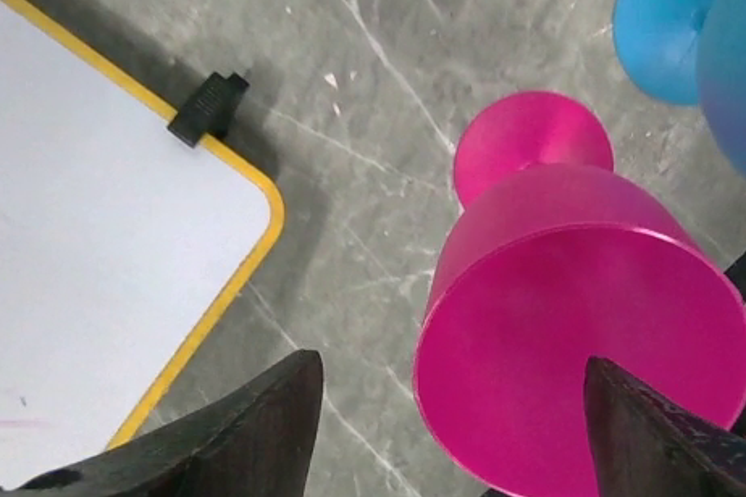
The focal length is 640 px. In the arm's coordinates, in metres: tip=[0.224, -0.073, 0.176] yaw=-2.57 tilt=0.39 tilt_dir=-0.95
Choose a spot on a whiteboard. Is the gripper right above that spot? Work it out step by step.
Whiteboard: pixel (100, 239)
Where the gripper would land: (472, 163)
Error right in the picture ≈ -0.151 m
Error up in the picture ≈ -0.015 m
Picture right, in the arm's axes = (cos(yaw), sin(yaw)) = (cos(-2.57), sin(-2.57)) = (-0.841, -0.541)
Picture up, in the arm's axes = (-sin(yaw), cos(yaw)) = (0.541, -0.841)
Move = error right · picture right + error up · picture up = -0.151 · (-0.841, -0.541) + (-0.015) · (0.541, -0.841) = (0.119, 0.094) m
Goal = tip + move = (0.224, -0.073) + (0.119, 0.094) = (0.343, 0.021) m
Distance to move = √(0.119² + 0.094²) = 0.152 m
Lined up (within 0.02 m)? 0.152 ≥ 0.02, so no
